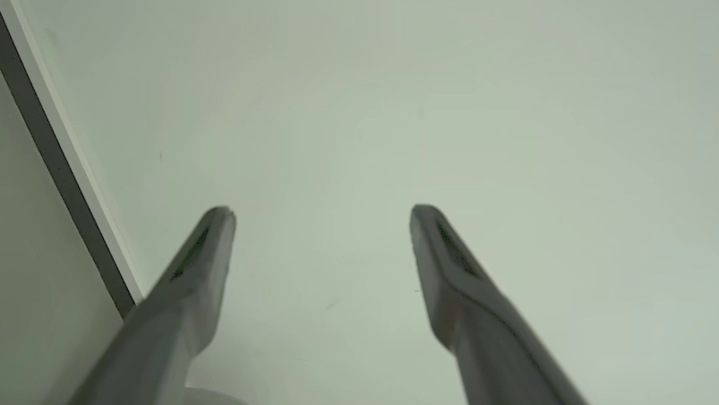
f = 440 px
The point at <271, 369> or the point at <221, 4>: which one is farther away from the camera?
the point at <271, 369>

Please compute the straight-line distance between the point at <496, 75> and the point at <271, 369>. Report lengths in meters.
0.709 meters

What is the depth value of the point at <613, 153>? Report lengths in meters.
0.680 meters

So how far away from us is the point at <369, 376> in this picture? Report lengths in meters.
0.922 meters

Using depth, how far is the point at <369, 376> from the point at <221, 4>? Report lengths in meters.
0.755 meters

Please estimate how far the point at <77, 58> lies from the point at <613, 153>. Report lengths in meters.
0.794 meters

How far off is the point at <496, 75> from whoever took this picture? Report lengths in meters.
0.611 meters

